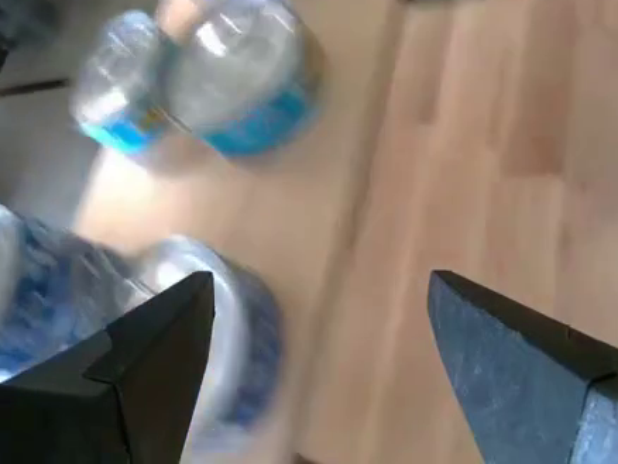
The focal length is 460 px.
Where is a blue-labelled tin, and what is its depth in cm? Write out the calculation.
Location: (240, 81)
Endpoints: (202, 138), (295, 16)
Span in the image = sqrt((295 - 202)^2 + (138 - 16)^2) = 153 px
True span: about 7.3 cm
Distance from the camera = focal length * true span / span in the image = 460 * 7.3 / 153 = 21.9 cm
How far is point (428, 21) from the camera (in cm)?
39.8
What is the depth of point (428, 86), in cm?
37.4
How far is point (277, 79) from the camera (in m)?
0.204
